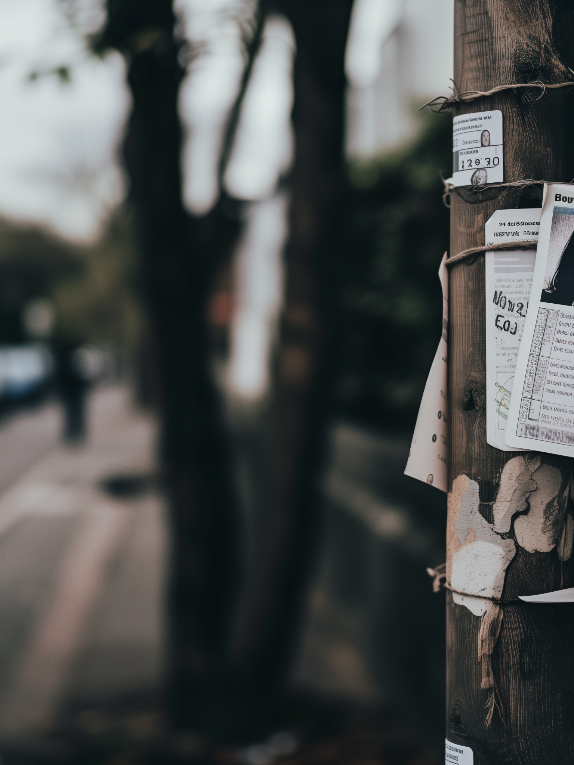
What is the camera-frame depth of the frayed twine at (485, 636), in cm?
126.6
